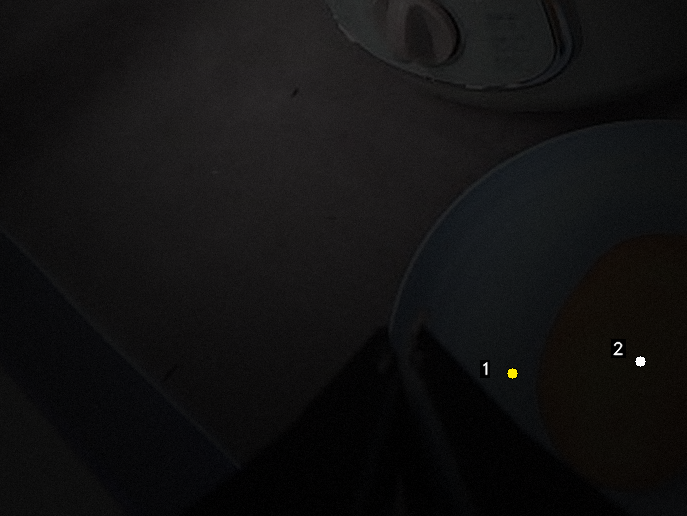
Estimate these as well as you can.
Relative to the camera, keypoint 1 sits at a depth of 14.3 in.
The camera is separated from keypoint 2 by 11.4 in.
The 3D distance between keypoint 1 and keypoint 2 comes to 3.2 in.
